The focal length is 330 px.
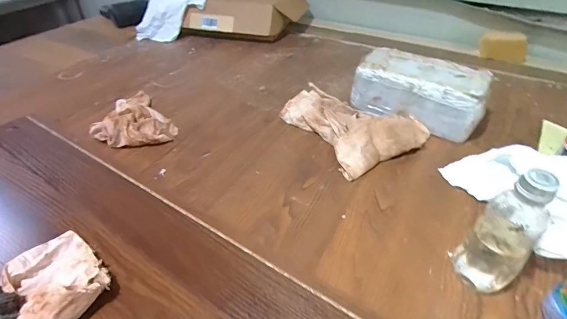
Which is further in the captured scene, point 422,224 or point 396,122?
point 396,122

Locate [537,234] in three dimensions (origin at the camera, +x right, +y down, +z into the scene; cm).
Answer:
(25.0, 7.4, 32.3)

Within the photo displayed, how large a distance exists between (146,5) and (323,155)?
1126mm

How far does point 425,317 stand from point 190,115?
1.842 ft

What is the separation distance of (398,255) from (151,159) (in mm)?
433

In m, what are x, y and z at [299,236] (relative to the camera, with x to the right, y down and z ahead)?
(0.022, 0.107, 0.454)

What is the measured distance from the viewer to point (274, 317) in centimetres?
35.4

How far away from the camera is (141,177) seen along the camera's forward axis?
54.0 centimetres

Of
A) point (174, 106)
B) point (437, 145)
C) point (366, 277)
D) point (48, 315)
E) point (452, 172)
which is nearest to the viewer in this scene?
point (48, 315)

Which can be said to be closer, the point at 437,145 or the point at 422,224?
the point at 422,224

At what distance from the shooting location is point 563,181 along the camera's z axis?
45.2 centimetres

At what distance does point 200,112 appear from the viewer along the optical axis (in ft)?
2.333

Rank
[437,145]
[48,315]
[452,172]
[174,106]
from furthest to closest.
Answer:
[174,106], [437,145], [452,172], [48,315]

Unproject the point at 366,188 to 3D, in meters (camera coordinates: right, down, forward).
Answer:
(0.133, 0.047, 0.526)

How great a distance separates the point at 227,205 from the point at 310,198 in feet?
0.418

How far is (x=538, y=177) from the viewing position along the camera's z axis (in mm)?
303

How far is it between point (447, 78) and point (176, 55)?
758 millimetres

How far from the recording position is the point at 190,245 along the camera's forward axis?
1.375 ft

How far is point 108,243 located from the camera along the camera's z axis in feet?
1.390

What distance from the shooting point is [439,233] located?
457 millimetres

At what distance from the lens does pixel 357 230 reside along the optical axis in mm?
460

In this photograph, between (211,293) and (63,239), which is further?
(63,239)

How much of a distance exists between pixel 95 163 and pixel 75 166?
0.094ft
